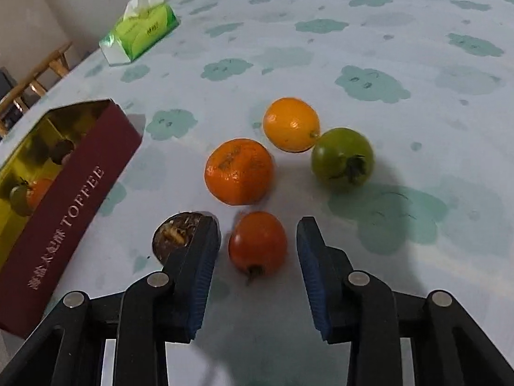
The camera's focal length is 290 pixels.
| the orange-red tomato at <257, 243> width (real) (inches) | 1.2 |
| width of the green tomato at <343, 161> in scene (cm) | 3.4 |
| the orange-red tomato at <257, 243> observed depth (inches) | 5.1 |
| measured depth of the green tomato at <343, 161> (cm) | 14.4 |
